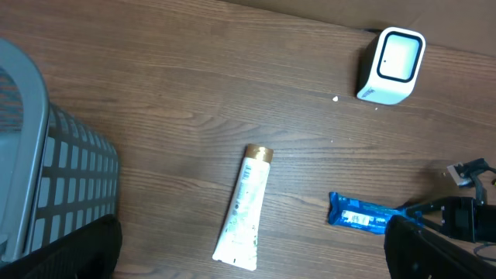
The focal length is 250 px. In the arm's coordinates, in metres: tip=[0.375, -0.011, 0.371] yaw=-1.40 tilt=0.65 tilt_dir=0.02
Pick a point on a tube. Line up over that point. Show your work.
Tube: at (235, 252)
Going straight down, the gripper lands at: (224, 197)
Gap right in the image: about 0.020 m
Gap up in the image: about -0.092 m
Image right, in the arm's axes = (cos(yaw), sin(yaw)) = (cos(-1.40), sin(-1.40)) = (0.170, -0.985)
Image up, in the arm's axes = (-sin(yaw), cos(yaw)) = (0.985, 0.170)
Move = gap right * image right + gap up * image up = 0.020 * (0.170, -0.985) + (-0.092) * (0.985, 0.170) = (-0.087, -0.035) m
Goal = tip + move = (0.375, -0.011) + (-0.087, -0.035) = (0.288, -0.046) m
Distance to move = sqrt((-0.087)^2 + (-0.035)^2) = 0.094 m
Lined up before moving (within 0.02 m)? 0.094 >= 0.02, so no
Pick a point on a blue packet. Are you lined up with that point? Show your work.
Blue packet: at (357, 214)
Going straight down, the gripper lands at: (224, 197)
Gap right in the image: about 0.238 m
Gap up in the image: about -0.028 m
Image right, in the arm's axes = (cos(yaw), sin(yaw)) = (cos(-1.40), sin(-1.40)) = (0.170, -0.985)
Image up, in the arm's axes = (-sin(yaw), cos(yaw)) = (0.985, 0.170)
Move = gap right * image right + gap up * image up = 0.238 * (0.170, -0.985) + (-0.028) * (0.985, 0.170) = (0.013, -0.239) m
Goal = tip + move = (0.375, -0.011) + (0.013, -0.239) = (0.388, -0.250) m
Distance to move = sqrt(0.013^2 + (-0.239)^2) = 0.239 m
Lined up (within 0.02 m)? 0.239 >= 0.02, so no
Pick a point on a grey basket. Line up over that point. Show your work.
Grey basket: at (59, 160)
Going straight down, the gripper lands at: (224, 197)
Gap right in the image: about -0.165 m
Gap up in the image: about 0.041 m
Image right, in the arm's axes = (cos(yaw), sin(yaw)) = (cos(-1.40), sin(-1.40)) = (0.170, -0.985)
Image up, in the arm's axes = (-sin(yaw), cos(yaw)) = (0.985, 0.170)
Move = gap right * image right + gap up * image up = -0.165 * (0.170, -0.985) + 0.041 * (0.985, 0.170) = (0.012, 0.169) m
Goal = tip + move = (0.375, -0.011) + (0.012, 0.169) = (0.387, 0.158) m
Distance to move = sqrt(0.012^2 + 0.169^2) = 0.169 m
Lined up before moving (within 0.02 m)? 0.169 >= 0.02, so no
